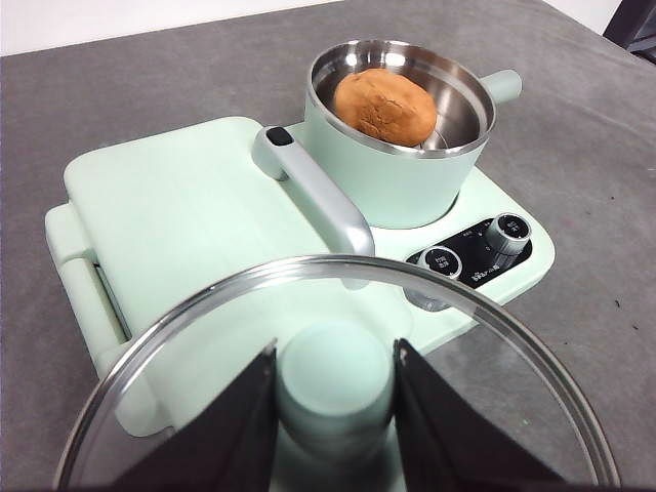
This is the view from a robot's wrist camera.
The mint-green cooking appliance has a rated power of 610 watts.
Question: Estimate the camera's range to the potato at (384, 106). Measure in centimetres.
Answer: Around 37.3 centimetres

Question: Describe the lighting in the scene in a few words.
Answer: Bright and fairly even

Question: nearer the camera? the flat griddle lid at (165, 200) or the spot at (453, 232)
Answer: The flat griddle lid at (165, 200)

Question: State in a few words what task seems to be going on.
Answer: Handling a pot's glass lid

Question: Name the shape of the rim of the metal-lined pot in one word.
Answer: Round

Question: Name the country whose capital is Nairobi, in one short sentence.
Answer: Nairobi is the capital of Kenya.

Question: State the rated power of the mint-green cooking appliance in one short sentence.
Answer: The mint-green cooking appliance is rated at 610 watts.

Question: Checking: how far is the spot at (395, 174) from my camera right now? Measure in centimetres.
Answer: Around 35.0 centimetres

